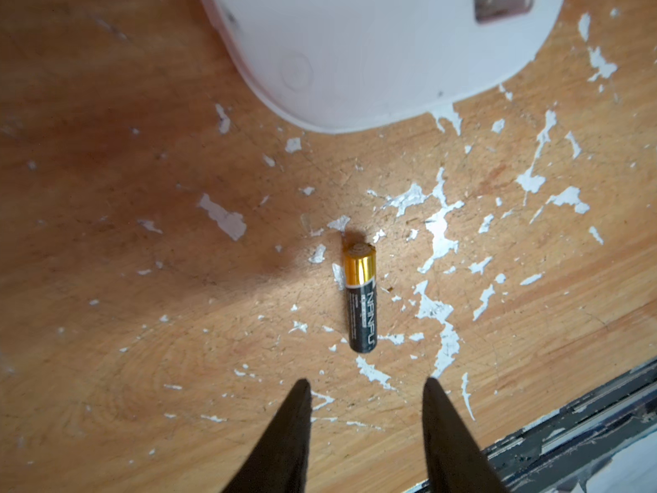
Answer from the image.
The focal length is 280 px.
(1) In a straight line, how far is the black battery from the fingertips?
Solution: 34 mm
